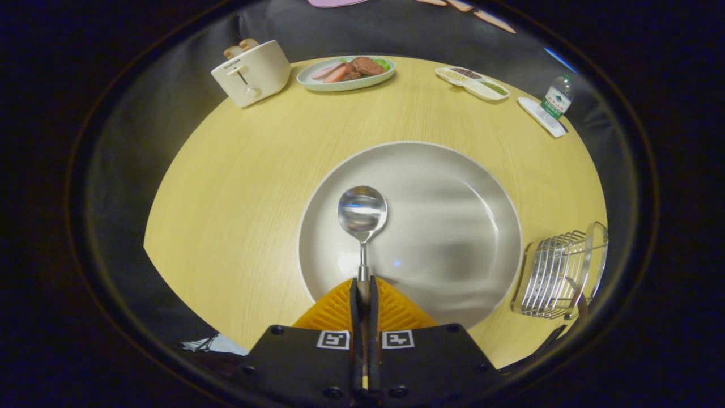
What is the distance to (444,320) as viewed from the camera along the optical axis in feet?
0.41

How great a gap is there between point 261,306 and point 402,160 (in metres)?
0.25

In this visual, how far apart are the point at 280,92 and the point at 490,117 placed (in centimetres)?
47.0

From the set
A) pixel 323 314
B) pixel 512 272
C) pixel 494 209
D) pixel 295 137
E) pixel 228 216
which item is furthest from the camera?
pixel 295 137

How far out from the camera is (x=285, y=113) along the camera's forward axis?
278mm

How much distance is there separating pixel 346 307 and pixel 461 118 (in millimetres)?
329

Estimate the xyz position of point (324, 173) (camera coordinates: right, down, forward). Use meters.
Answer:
(-0.049, -0.052, 0.213)

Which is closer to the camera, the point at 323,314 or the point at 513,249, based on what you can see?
the point at 323,314

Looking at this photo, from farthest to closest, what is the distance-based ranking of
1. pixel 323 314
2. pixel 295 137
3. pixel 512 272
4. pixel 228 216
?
pixel 295 137, pixel 228 216, pixel 512 272, pixel 323 314

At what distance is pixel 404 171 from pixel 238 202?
218 millimetres

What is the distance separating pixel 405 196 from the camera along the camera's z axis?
0.616 ft

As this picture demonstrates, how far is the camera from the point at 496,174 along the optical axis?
19.5 cm

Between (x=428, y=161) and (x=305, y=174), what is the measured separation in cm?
14.7

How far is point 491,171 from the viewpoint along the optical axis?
198mm

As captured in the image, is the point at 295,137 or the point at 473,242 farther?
the point at 295,137

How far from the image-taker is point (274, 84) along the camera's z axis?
0.29 metres

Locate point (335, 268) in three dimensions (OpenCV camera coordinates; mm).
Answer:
(-29, 61, 164)

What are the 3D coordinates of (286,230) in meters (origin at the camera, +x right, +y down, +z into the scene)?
(-0.087, 0.024, 0.189)

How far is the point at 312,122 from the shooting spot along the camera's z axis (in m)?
0.26

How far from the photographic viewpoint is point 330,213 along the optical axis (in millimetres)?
181

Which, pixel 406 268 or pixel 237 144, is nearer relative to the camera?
pixel 406 268

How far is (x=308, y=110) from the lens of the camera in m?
0.27

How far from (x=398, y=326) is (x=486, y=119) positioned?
14.19 inches
